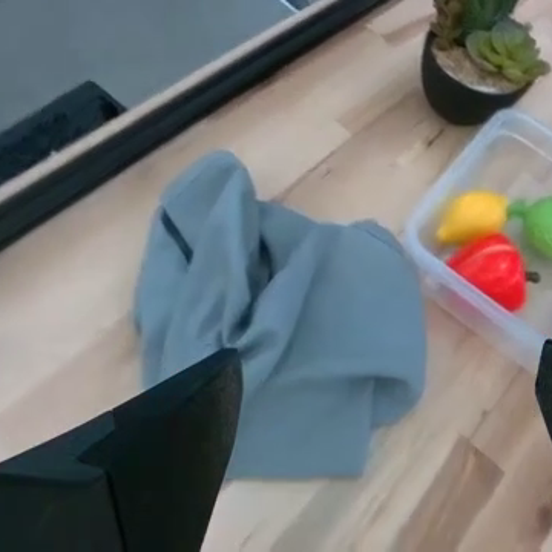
[request] If someone crossed the red fruit at (486, 261) over to the gripper's opposite side, would it move left or right as seen by the camera? Format: JSON
[reply] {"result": "left"}
[request] If the image centre were the origin and the x-axis pointed right, would the red fruit at (486, 261)'s x value be negative or positive? Format: JSON
[reply] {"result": "positive"}
